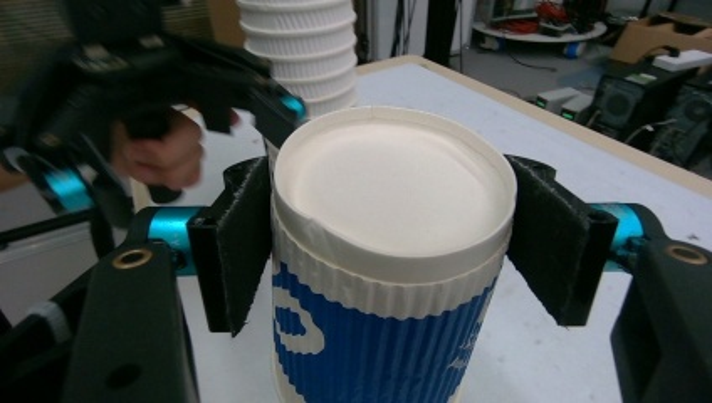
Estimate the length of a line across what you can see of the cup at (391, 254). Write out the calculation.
Actual size ≈ 5.3 cm
Edges: (274, 254), (502, 254)
Size in pixels = 502 - 274 = 228 px
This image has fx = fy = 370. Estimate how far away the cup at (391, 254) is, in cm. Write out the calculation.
Depth = focal length * actual size / size in pixels = 370 * 5.3 / 228 = 8.6 cm
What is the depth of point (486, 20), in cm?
286.9
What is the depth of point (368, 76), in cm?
67.4
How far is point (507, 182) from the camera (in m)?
0.088
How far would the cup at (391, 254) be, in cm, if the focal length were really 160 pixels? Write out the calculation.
Depth = focal length * actual size / size in pixels = 160 * 5.3 / 228 = 3.7 cm
